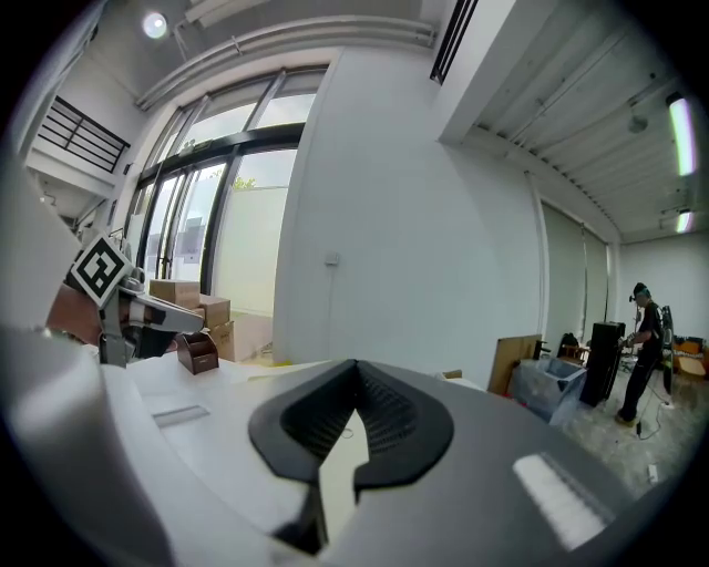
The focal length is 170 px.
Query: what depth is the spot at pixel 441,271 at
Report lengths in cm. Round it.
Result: 108 cm
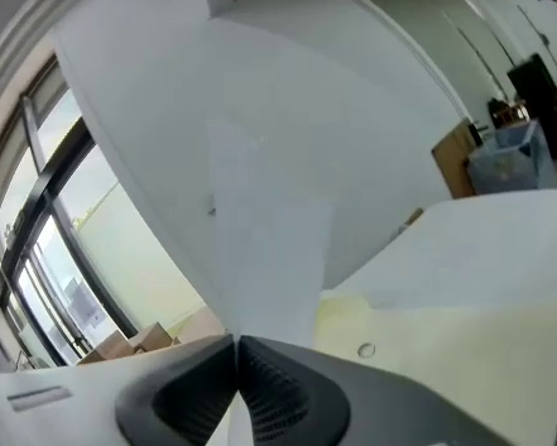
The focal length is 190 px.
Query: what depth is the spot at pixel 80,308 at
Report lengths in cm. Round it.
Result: 114 cm
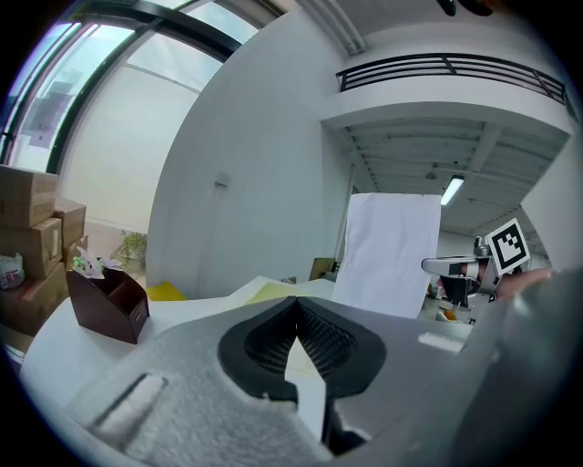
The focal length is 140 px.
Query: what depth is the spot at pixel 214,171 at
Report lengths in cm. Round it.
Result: 77 cm
